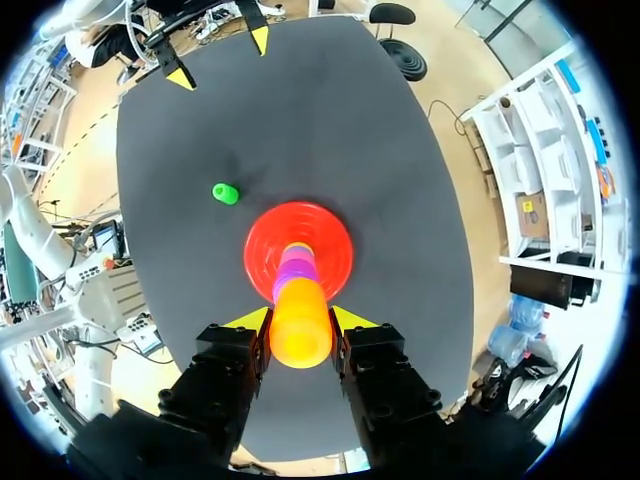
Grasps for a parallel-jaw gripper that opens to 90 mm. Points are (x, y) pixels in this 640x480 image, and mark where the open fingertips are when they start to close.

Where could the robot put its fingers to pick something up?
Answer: [[222, 208], [235, 180]]

